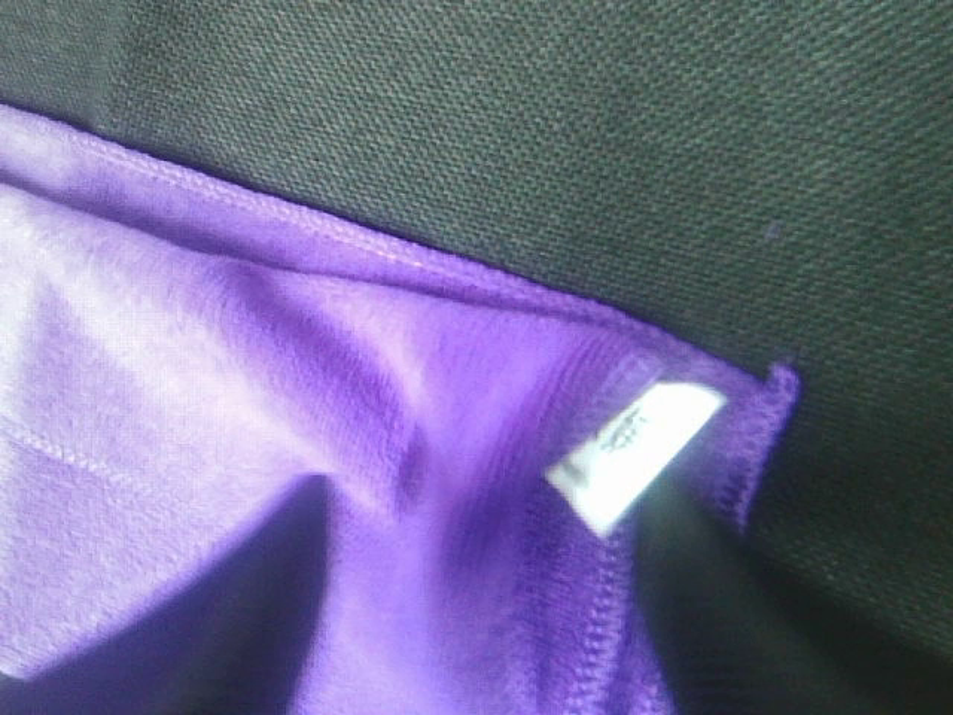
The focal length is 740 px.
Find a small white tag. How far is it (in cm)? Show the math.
Location: (581, 475)
Edge pixels: (573, 506), (695, 384)
Apparent size = √((695 − 573)² + (506 − 384)²) = 173 px
Physical size ≈ 2.8 cm
Distance from the camera = focal length × physical size / apparent size = 740 × 2.8 / 173 = 12.0 cm
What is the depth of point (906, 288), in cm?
11.2
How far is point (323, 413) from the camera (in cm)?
13.8
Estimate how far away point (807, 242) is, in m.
0.117
